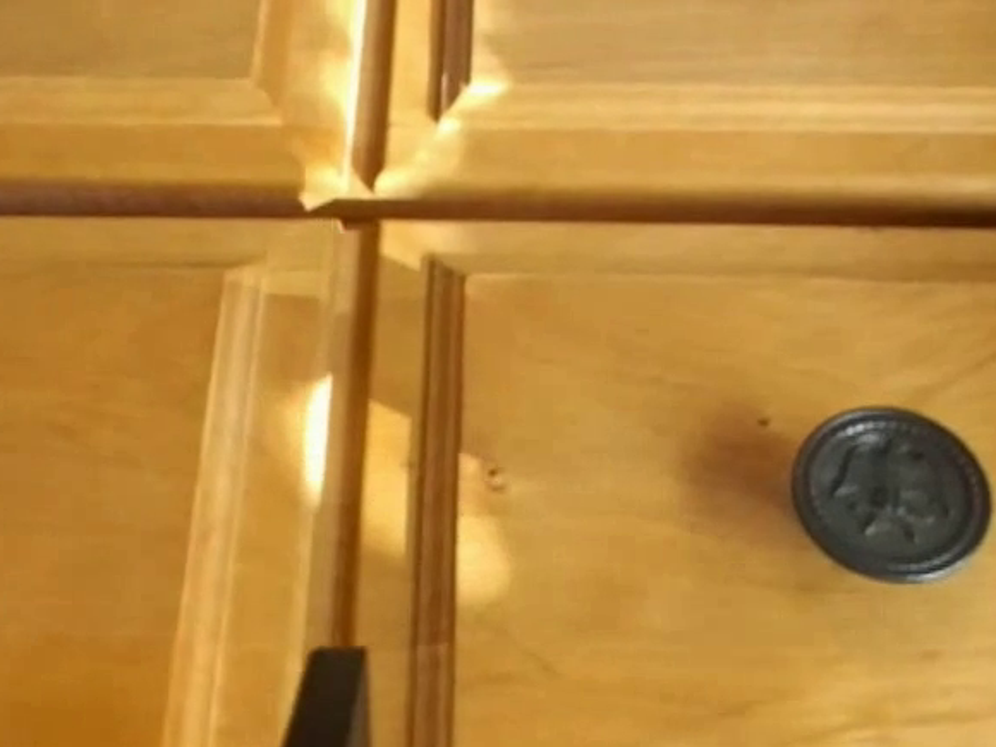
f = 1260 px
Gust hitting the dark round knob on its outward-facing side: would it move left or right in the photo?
left
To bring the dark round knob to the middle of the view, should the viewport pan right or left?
right
